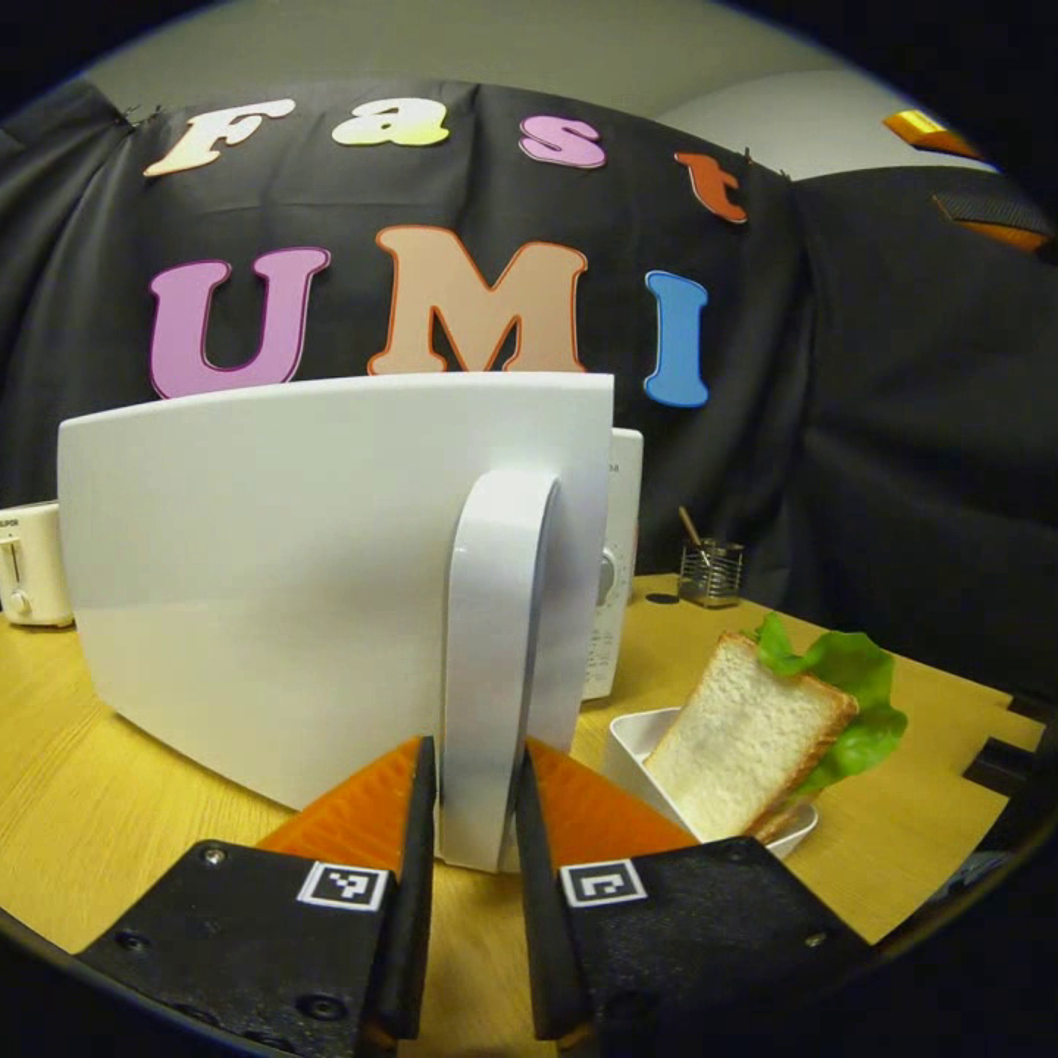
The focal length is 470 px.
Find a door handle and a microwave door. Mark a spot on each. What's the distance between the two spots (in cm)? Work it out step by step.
Door handle: pixel (497, 661), depth ≈ 10.4 cm
Microwave door: pixel (262, 588), depth ≈ 15.3 cm
Difference in the image plane ≈ 7.9 cm
Depth difference = 15.3 - 10.4 = 4.9 cm
Total distance = √(difference in the image plane² + depth difference²) = √(7.9² + 4.9²) = 9.3 cm
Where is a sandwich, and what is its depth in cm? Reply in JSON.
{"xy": [761, 728], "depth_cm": 16.6}
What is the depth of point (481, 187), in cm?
58.8
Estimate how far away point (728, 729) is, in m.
0.185
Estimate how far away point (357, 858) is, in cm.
7.2
